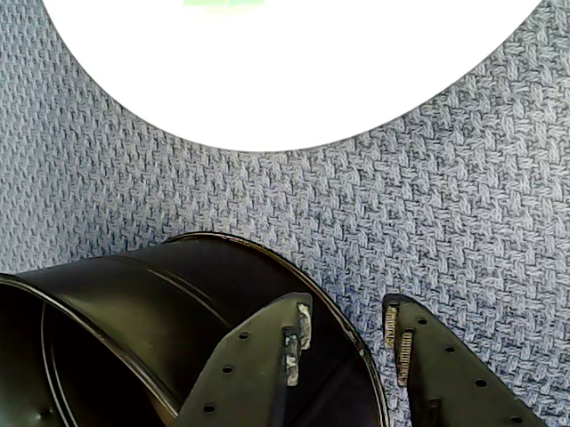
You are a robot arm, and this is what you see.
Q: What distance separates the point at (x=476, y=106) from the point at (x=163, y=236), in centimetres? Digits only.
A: 15.4
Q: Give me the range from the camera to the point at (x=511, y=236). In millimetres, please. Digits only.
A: 162
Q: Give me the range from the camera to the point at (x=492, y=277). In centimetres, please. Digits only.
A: 16.9
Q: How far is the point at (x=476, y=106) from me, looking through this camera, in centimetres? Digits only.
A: 15.7
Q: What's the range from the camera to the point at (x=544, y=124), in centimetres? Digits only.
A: 14.6
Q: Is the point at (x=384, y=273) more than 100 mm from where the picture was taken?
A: yep
